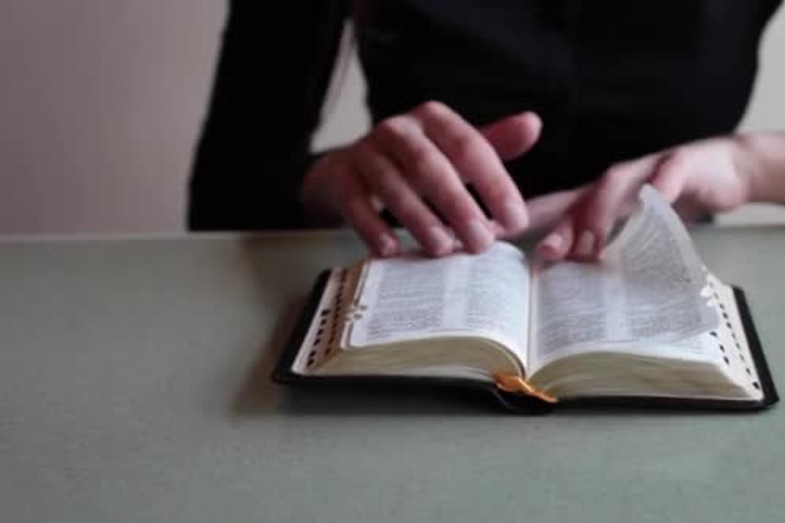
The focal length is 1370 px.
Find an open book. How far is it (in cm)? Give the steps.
Position in the image: (544, 326)
Endpoints: (302, 321), (752, 326)
Size in pixels = sqrt((752 - 302)**2 + (326 - 321)**2) = 450 px
Real size ~ 21.5 cm
Depth = focal length * real size / size in pixels = 1370 * 21.5 / 450 = 65.5 cm
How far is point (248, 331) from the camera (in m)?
0.72
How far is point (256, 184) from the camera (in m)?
0.92
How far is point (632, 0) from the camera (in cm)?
88.2
